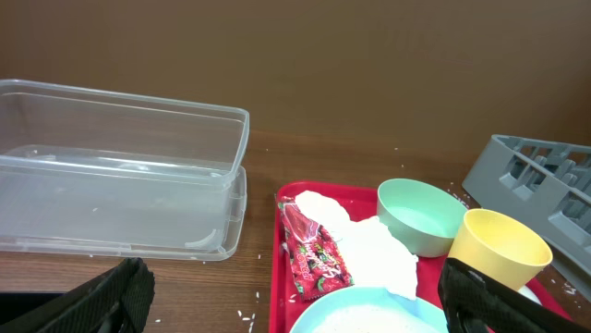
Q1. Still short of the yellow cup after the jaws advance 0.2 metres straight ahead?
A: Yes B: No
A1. B

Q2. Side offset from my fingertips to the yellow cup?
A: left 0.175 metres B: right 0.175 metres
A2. B

